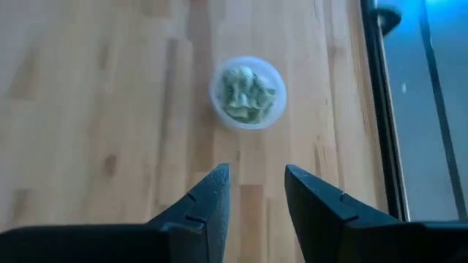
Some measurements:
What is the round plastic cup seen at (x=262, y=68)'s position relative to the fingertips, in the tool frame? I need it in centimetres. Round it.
right by 3, up by 2, forward by 26
